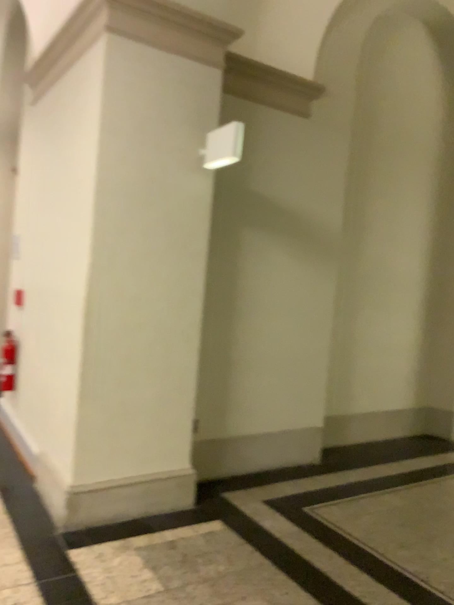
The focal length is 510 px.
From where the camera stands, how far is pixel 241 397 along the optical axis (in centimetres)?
391

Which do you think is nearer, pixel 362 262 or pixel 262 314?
pixel 262 314

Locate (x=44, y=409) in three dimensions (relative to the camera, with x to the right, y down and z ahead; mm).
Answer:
(-1246, 736, 3471)

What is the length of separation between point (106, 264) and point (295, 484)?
214 centimetres

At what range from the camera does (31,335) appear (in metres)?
3.84

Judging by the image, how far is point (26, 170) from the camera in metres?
4.31

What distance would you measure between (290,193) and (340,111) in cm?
90

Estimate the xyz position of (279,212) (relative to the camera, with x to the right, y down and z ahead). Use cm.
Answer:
(40, -68, 395)

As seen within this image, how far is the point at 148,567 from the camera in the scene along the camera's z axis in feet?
8.41

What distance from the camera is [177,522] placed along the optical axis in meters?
3.04

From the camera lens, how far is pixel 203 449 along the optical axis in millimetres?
3773

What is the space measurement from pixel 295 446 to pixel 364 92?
336 centimetres

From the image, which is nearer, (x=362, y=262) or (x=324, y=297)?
(x=324, y=297)

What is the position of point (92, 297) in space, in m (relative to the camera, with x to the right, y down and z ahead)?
(-0.77, -0.02, 2.88)

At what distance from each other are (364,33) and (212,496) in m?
3.97

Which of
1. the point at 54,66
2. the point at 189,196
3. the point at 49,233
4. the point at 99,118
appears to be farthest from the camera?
the point at 54,66

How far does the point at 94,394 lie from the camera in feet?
9.65

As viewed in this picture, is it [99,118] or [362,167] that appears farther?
[362,167]

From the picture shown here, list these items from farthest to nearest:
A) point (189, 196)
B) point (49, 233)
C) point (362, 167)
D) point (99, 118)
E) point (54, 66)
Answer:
point (362, 167), point (54, 66), point (49, 233), point (189, 196), point (99, 118)

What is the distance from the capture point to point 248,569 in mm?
2623

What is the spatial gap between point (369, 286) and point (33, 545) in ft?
11.8

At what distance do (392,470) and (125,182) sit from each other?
304cm

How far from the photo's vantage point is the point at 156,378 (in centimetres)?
315
